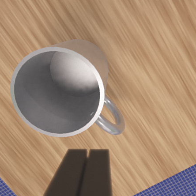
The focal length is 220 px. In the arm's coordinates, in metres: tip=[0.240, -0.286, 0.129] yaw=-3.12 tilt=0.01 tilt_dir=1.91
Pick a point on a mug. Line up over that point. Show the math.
Mug: pixel (64, 90)
Spot straight below the gripper: (103, 94)
Error right in the image ≈ -0.054 m
Error up in the image ≈ -0.025 m
Image right, in the arm's axes = (cos(yaw), sin(yaw)) = (cos(-3.12), sin(-3.12)) = (-1.000, -0.022)
Image up, in the arm's axes = (-sin(yaw), cos(yaw)) = (0.022, -1.000)
Move = error right × image right + error up × image up = -0.054 × (-1.000, -0.022) + (-0.025) × (0.022, -1.000) = (0.053, 0.026) m
Goal = tip + move = (0.240, -0.286) + (0.053, 0.026) = (0.293, -0.260) m
Length of the move = √(0.053² + 0.026²) = 0.059 m
Lined up before the move (within 0.02 m)? 0.059 ≥ 0.02, so no
